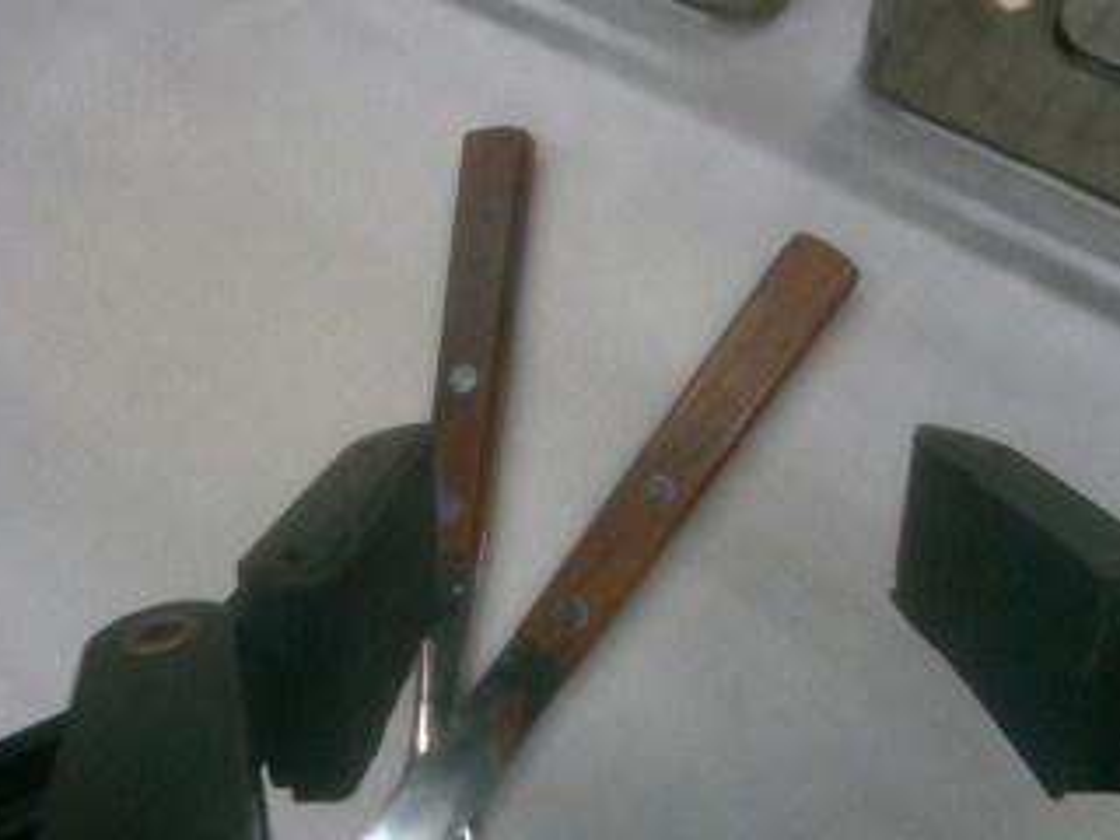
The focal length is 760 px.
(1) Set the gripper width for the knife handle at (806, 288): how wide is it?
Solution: I'd say 14mm.
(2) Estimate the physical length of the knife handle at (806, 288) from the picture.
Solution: close to 96mm
